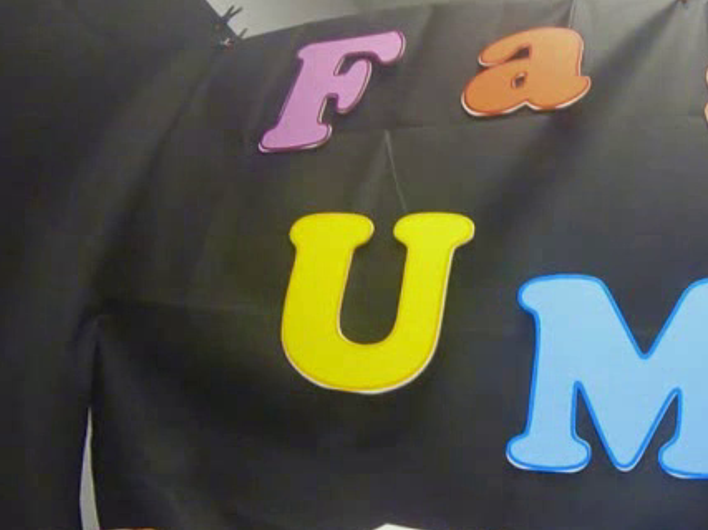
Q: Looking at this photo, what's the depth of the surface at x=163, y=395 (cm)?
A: 89.5 cm
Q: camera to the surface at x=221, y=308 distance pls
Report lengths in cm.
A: 88.9 cm
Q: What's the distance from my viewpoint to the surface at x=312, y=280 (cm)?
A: 83.4 cm
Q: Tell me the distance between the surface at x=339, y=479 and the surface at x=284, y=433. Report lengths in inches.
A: 4.5 in
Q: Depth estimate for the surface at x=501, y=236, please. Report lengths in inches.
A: 28.5 in
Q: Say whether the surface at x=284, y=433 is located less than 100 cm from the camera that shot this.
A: yes
